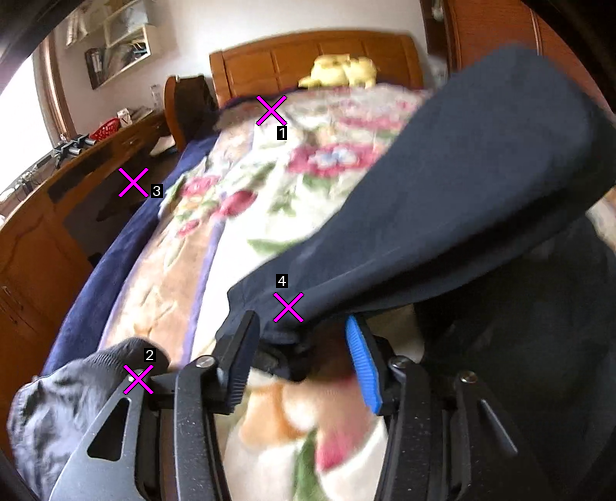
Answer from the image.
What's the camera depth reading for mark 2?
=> 6cm
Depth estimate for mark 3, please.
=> 90cm
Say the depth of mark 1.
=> 95cm
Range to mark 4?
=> 12cm
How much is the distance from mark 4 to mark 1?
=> 111cm
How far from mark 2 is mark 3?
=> 122cm
